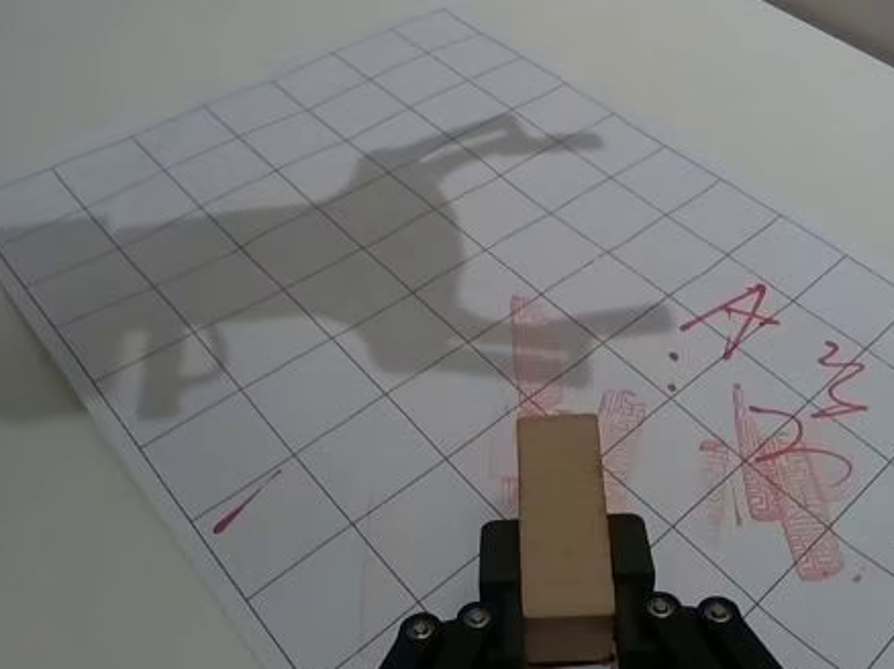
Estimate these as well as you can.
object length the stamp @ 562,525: 2.1 in.
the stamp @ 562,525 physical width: 0.7 in.
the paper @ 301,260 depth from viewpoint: 9.8 in.
